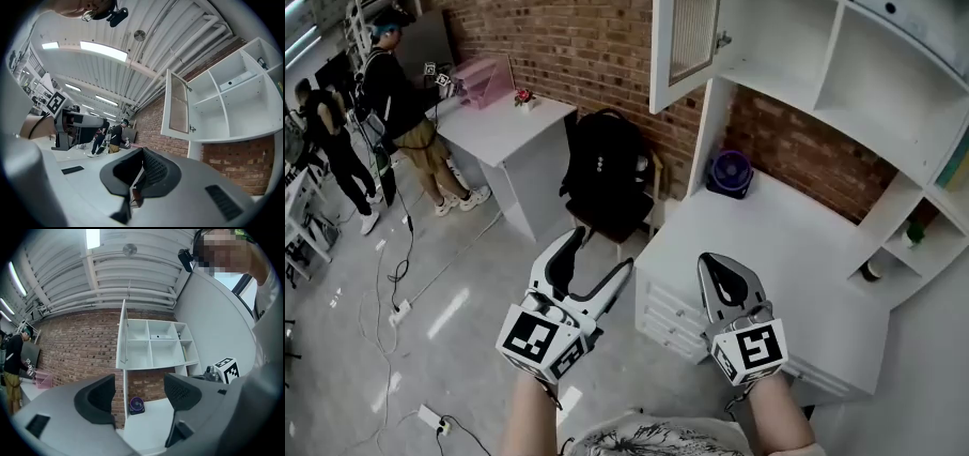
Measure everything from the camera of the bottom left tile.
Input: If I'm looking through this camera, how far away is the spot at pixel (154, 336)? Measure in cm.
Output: 85.2
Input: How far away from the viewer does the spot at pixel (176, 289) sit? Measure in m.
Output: 1.244
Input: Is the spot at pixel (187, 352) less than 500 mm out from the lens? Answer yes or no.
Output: no
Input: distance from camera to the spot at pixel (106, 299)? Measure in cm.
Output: 118.1
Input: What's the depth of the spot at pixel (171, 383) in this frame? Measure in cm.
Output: 6.7
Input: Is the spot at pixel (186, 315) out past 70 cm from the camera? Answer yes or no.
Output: yes
